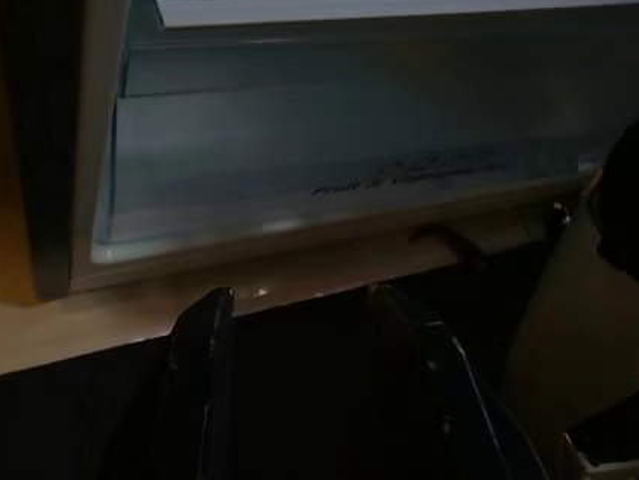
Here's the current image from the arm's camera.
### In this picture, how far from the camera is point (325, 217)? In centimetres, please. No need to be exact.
About 49 cm

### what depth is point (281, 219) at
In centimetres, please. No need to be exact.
About 47 cm

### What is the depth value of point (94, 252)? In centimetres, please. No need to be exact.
About 41 cm

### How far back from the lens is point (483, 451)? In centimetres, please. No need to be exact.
About 7 cm

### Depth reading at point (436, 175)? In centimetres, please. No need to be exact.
About 49 cm

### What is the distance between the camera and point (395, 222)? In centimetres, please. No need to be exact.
About 56 cm

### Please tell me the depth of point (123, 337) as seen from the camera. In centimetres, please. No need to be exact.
About 49 cm

